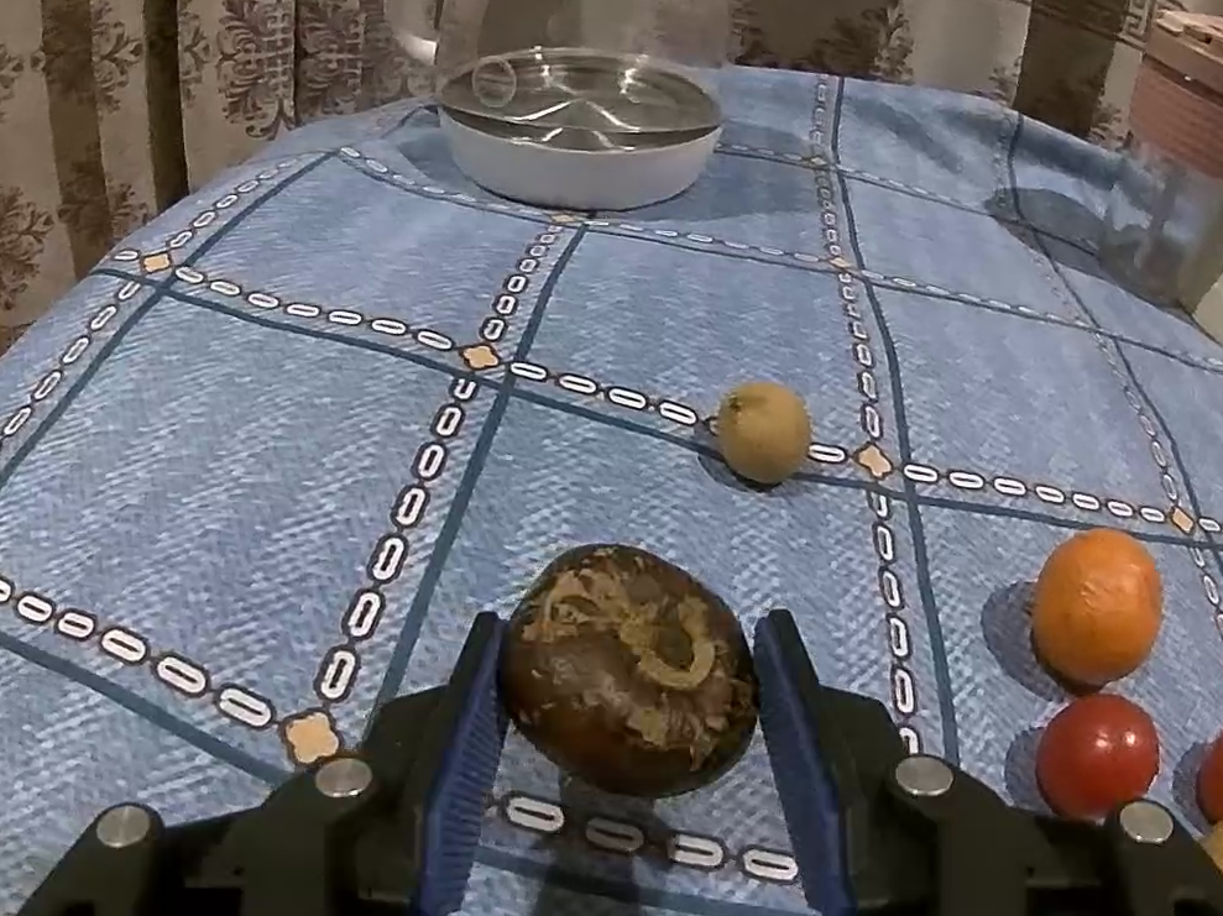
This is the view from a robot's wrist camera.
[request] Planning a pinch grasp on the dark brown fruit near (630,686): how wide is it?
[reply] About 1.7 inches
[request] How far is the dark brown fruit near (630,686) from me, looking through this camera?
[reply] About 4.2 inches
